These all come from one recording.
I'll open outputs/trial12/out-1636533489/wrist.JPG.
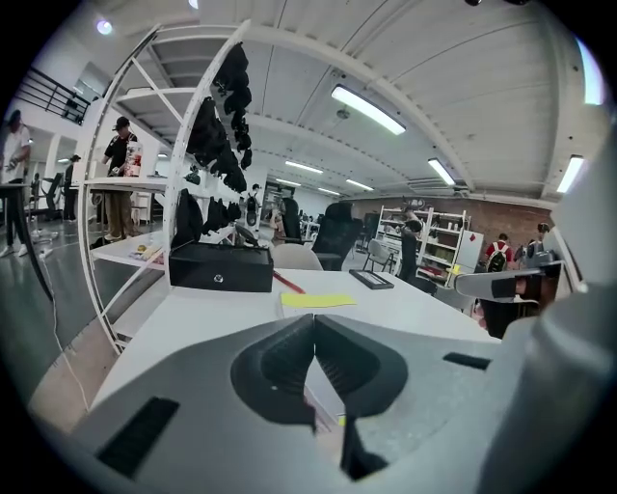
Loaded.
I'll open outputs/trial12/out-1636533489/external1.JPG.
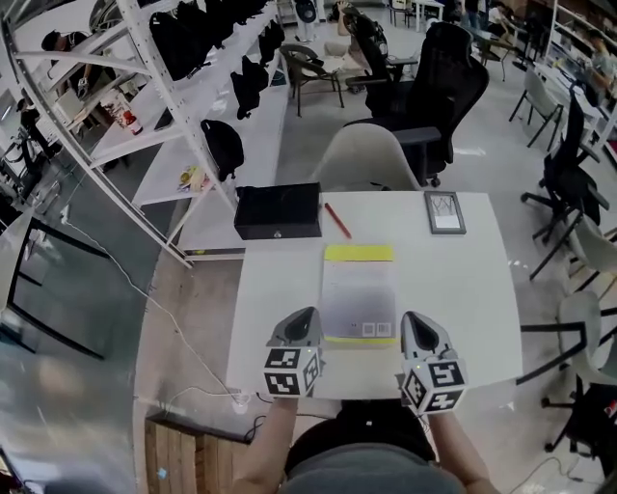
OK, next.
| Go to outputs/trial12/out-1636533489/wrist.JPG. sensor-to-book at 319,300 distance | 0.32 m |
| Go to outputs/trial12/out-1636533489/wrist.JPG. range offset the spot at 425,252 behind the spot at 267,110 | 1.45 m |
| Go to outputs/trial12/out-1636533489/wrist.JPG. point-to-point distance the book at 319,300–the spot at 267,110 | 3.30 m |
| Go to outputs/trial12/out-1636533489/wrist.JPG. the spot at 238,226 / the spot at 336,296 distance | 2.01 m |
